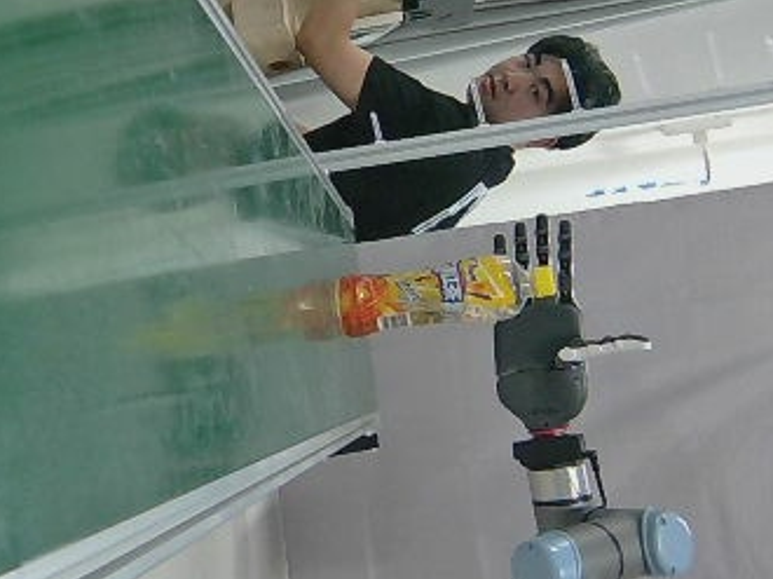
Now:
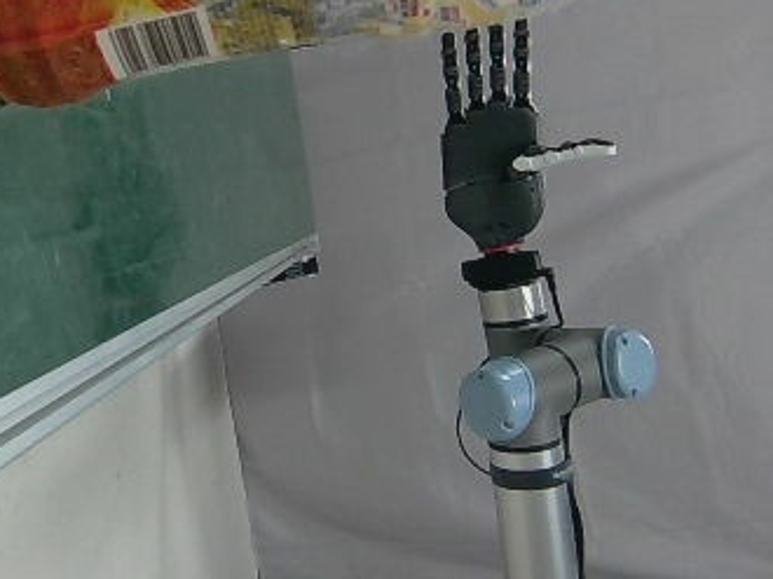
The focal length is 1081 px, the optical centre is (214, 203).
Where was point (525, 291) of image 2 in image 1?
[571, 472]
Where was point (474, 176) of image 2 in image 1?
[523, 364]
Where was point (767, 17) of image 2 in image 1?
out of view
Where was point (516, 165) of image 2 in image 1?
[561, 355]
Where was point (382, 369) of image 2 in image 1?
[435, 546]
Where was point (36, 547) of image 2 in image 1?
out of view
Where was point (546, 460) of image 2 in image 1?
out of view
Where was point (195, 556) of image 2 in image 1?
out of view
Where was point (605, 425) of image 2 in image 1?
out of view
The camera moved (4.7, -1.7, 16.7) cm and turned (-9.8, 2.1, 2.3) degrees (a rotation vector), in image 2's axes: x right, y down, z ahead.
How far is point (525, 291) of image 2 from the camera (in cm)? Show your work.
Same point in image 1: (571, 472)
Lens distortion: small
With the camera's turn undone = (571, 472) rotated by (9.8, -2.1, -2.3) degrees = (525, 267)
Disparity in y = 267 − 291 = -24 px
Pixels from centre = 267 − 203 = 64 px
Depth = (focal length × move down − pixels from centre × move ahead) / disparity = (1081 × (-1.7) − 64 × 16.7) / (-24) = (-1837.7 − 1068.8) / (-24) = -2906.5 / (-24) = 121.1 cm
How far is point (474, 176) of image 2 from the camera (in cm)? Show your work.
Same point in image 1: (523, 364)
Lens distortion: small
With the camera's turn undone = (523, 364) rotated by (9.8, -2.1, -2.3) degrees = (480, 166)
Disparity in y = 166 − 176 = -10 px
Pixels from centre = 166 − 203 = -37 px
Depth = (focal length × move down − pixels from centre × move ahead) / disparity = (1081 × (-1.7) − (-37) × 16.7) / (-10) = (-1837.7 − (-617.9)) / (-10) = -1219.8 / (-10) = 122.0 cm
